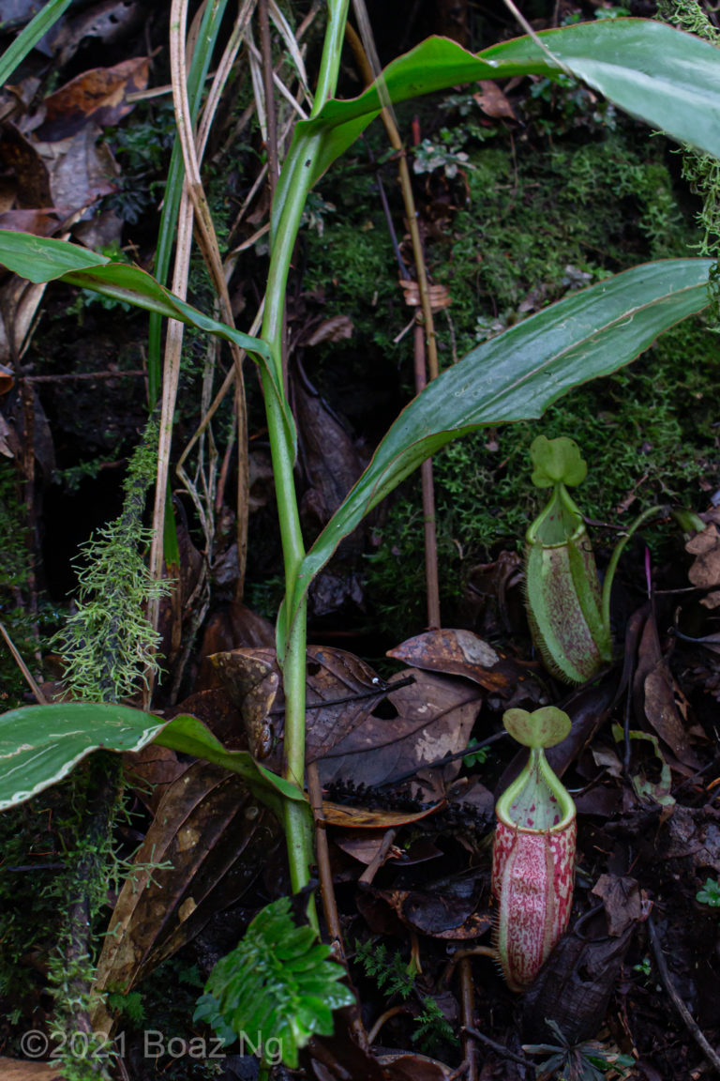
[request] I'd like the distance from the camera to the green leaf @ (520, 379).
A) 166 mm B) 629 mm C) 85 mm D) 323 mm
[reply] D
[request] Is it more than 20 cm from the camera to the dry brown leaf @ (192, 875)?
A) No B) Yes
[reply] B
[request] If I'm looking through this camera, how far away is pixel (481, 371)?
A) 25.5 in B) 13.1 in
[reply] B
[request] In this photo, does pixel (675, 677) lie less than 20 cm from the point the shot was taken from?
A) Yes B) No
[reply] B
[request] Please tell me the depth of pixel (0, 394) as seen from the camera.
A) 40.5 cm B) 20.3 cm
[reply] A
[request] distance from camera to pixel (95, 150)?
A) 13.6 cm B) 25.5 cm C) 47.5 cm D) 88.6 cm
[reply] C
